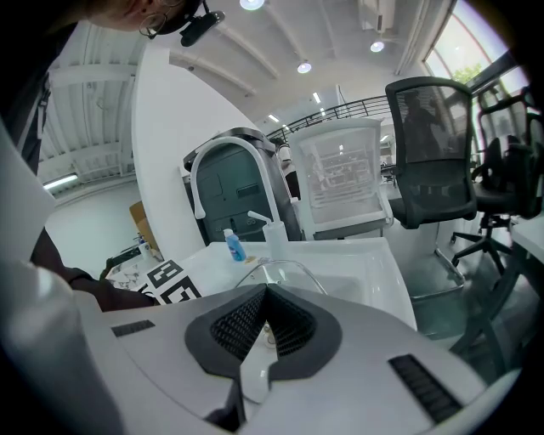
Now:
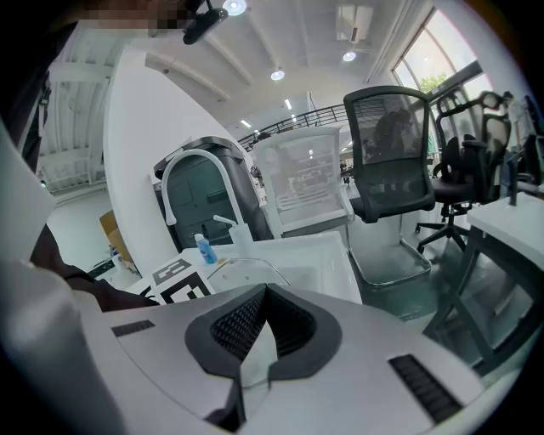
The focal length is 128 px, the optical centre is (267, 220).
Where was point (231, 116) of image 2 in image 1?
[259, 111]
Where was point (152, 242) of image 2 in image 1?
[179, 233]
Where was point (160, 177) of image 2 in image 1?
[189, 169]
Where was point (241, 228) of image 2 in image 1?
[277, 226]
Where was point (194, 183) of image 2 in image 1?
[224, 176]
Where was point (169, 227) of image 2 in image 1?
[198, 220]
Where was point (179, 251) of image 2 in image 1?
[206, 244]
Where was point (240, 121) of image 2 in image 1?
[267, 115]
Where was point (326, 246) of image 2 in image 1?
[373, 255]
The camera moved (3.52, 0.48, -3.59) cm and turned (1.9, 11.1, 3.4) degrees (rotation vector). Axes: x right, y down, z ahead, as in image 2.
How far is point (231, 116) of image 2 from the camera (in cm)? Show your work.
Same point in image 1: (259, 111)
Lens distortion: too large to triangulate
Depth ≈ 446.6 cm
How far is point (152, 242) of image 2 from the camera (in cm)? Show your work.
Same point in image 1: (179, 233)
Lens distortion: too large to triangulate
Depth ≈ 58.9 cm
